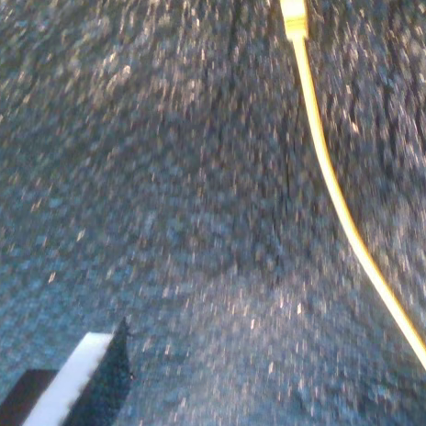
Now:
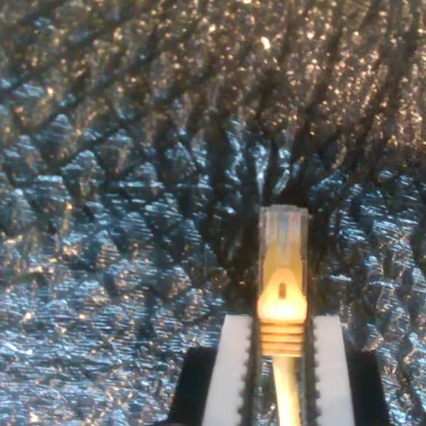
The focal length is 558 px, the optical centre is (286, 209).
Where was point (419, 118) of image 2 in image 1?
out of view
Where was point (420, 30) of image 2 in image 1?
out of view
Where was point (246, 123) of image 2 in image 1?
out of view
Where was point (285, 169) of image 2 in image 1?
out of view
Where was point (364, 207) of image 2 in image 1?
out of view
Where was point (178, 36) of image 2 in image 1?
out of view
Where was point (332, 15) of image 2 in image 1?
out of view
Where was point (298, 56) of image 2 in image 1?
out of view
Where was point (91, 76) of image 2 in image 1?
out of view
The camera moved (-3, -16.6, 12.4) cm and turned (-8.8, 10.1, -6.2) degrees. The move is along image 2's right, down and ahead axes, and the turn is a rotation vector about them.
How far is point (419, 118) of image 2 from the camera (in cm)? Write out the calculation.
Same point in image 1: out of view, so can't triangulate
Depth by eye ≈ 14.0 cm
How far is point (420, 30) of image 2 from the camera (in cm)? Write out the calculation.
Same point in image 1: out of view, so can't triangulate
Depth by eye ≈ 13.5 cm
